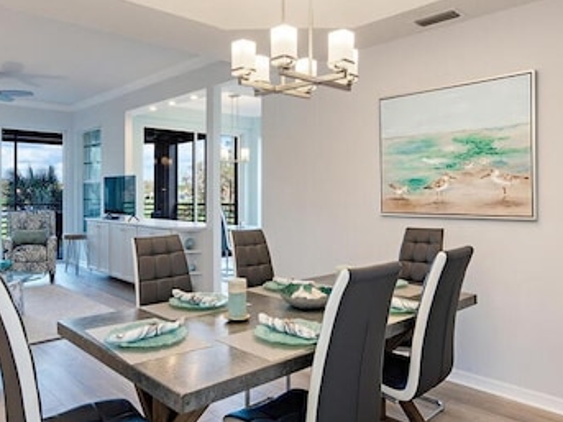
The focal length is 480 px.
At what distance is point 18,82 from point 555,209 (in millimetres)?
6722

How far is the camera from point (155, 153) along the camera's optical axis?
796 centimetres

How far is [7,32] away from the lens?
14.8ft

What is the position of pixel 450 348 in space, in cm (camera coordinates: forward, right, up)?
(246, 82, -67)

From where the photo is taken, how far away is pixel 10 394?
1487 mm

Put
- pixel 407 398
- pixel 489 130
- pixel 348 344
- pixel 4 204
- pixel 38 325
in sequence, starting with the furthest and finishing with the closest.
pixel 4 204, pixel 38 325, pixel 489 130, pixel 407 398, pixel 348 344

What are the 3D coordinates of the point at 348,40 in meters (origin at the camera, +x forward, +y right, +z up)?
(2.32, 0.32, 0.83)

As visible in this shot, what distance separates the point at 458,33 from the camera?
3.49 metres

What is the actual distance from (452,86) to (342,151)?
1.06 m

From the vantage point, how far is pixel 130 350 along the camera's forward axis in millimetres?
1772

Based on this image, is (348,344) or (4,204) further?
(4,204)

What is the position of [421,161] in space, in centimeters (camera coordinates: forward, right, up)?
(370, 104, 38)

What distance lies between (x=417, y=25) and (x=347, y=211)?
5.16ft

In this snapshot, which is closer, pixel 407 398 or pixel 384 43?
pixel 407 398

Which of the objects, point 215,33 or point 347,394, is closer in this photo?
point 347,394

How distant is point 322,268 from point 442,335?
2.12 metres

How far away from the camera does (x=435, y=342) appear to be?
2300 mm

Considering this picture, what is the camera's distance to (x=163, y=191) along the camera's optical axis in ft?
26.4

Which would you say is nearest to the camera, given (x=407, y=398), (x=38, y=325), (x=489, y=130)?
(x=407, y=398)

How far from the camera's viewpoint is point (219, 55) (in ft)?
13.7

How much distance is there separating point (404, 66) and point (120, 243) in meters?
4.45

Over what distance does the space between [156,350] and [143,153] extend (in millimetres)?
5990

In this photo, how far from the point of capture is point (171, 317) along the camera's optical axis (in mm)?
2288
